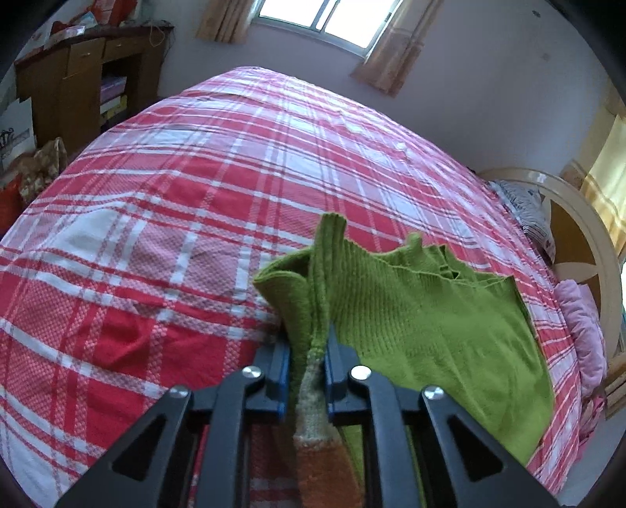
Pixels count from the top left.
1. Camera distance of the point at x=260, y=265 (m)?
The point at x=260, y=265 sits about 0.155 metres away.
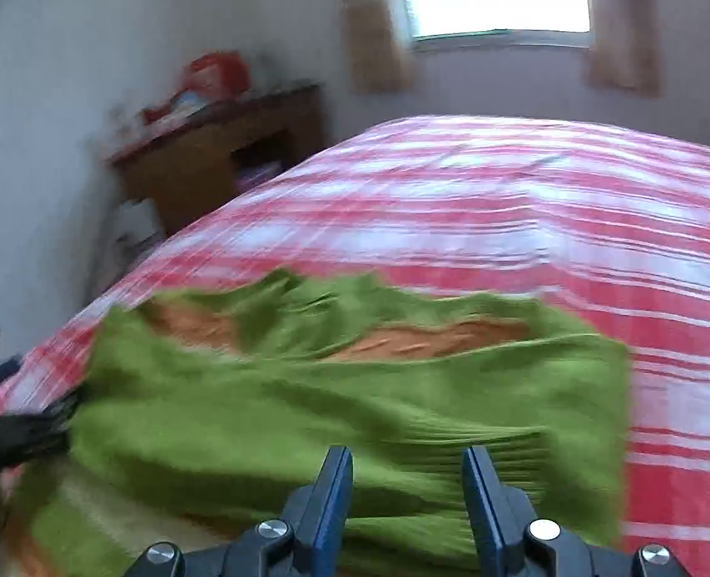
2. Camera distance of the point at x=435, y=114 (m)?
The point at x=435, y=114 sits about 1.912 metres away.
